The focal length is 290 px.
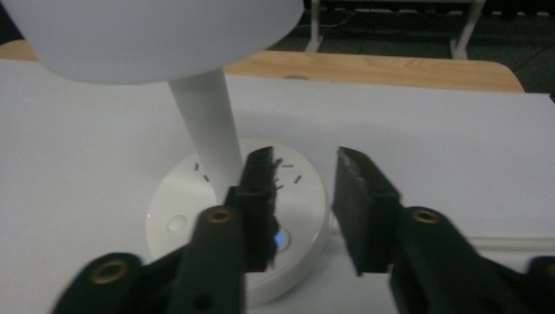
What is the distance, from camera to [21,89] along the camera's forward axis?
35.6 cm

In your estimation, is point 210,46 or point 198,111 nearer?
point 210,46

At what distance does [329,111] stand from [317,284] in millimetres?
166

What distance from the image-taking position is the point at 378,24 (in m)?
1.76

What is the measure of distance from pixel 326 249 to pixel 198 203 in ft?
0.29

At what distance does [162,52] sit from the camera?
70 millimetres

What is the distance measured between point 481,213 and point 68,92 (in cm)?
43.8

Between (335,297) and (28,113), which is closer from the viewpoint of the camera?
(335,297)

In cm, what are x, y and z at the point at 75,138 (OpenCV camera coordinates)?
(-20.3, -1.9, 28.4)

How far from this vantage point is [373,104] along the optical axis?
0.932 feet

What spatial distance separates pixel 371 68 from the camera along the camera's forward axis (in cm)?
36.4

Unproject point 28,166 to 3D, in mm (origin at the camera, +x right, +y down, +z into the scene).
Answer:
(-230, 9, 261)

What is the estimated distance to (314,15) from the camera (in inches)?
59.66

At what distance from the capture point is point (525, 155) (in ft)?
0.74

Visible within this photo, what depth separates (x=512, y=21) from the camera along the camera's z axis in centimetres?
173.2

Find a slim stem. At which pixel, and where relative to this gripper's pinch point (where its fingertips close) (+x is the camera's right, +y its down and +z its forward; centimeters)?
(204, 124), offset (-4.1, -2.1, 1.6)

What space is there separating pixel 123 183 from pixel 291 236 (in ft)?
0.52

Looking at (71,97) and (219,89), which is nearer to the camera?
(219,89)
